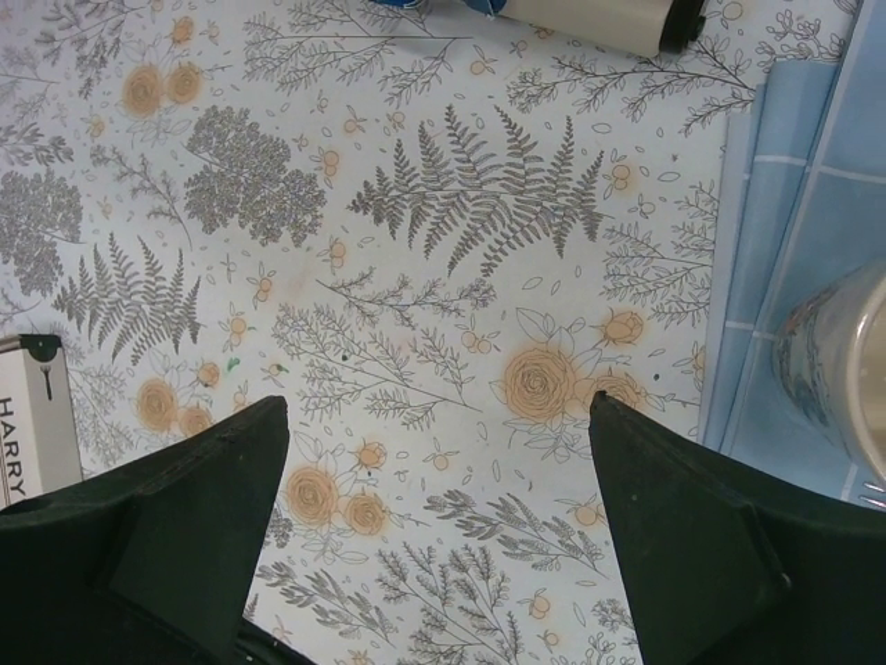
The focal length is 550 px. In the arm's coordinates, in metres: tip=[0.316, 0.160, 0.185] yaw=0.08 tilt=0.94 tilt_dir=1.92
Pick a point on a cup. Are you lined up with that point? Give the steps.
Cup: at (838, 360)
Spot straight below the gripper: (546, 377)
Error right in the picture ≈ 0.104 m
Error up in the picture ≈ 0.013 m
Picture right, in the arm's axes = (cos(yaw), sin(yaw)) = (cos(0.08), sin(0.08)) = (0.997, 0.080)
Picture up, in the arm's axes = (-sin(yaw), cos(yaw)) = (-0.080, 0.997)
Move = error right × picture right + error up × picture up = 0.104 × (0.997, 0.080) + 0.013 × (-0.080, 0.997) = (0.103, 0.021) m
Target = tip + move = (0.316, 0.160) + (0.103, 0.021) = (0.419, 0.181) m
Distance to move = √(0.103² + 0.021²) = 0.105 m
Lined up (within 0.02 m)? 0.105 ≥ 0.02, so no
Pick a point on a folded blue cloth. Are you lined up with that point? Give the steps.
Folded blue cloth: at (803, 250)
Spot straight below the gripper: (546, 377)
Error right in the picture ≈ 0.126 m
Error up in the picture ≈ 0.064 m
Picture right, in the arm's axes = (cos(yaw), sin(yaw)) = (cos(0.08), sin(0.08)) = (0.997, 0.080)
Picture up, in the arm's axes = (-sin(yaw), cos(yaw)) = (-0.080, 0.997)
Move = error right × picture right + error up × picture up = 0.126 × (0.997, 0.080) + 0.064 × (-0.080, 0.997) = (0.121, 0.074) m
Target = tip + move = (0.316, 0.160) + (0.121, 0.074) = (0.437, 0.234) m
Distance to move = √(0.121² + 0.074²) = 0.142 m
Lined up (within 0.02 m)? 0.142 ≥ 0.02, so no
